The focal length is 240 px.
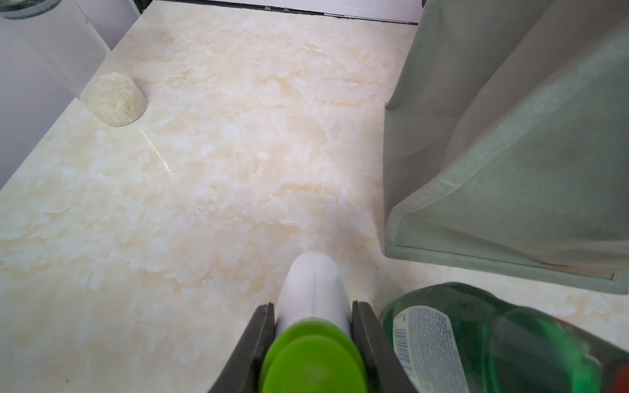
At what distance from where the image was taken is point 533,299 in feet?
0.823

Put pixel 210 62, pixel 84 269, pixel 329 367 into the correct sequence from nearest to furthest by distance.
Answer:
pixel 329 367, pixel 84 269, pixel 210 62

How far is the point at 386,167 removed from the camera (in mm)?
300

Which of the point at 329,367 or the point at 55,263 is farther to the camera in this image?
the point at 55,263

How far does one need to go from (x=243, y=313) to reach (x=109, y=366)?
0.396ft

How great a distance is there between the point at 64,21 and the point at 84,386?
0.322 m

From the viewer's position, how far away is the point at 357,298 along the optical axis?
243 millimetres

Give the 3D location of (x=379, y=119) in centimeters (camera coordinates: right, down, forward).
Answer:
(9.3, -10.4, 33.9)

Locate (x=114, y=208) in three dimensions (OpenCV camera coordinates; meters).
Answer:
(-0.232, 0.013, 0.268)

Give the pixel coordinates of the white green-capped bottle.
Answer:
(311, 287)

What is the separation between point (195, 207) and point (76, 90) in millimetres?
191

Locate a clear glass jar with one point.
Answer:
(114, 100)

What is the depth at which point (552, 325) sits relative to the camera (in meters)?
0.094

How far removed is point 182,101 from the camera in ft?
1.107

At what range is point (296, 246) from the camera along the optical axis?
26.1 centimetres

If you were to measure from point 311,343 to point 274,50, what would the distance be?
1.407ft

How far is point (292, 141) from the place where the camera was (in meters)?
0.316

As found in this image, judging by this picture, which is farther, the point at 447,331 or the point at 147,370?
the point at 147,370

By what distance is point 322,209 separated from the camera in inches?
10.99
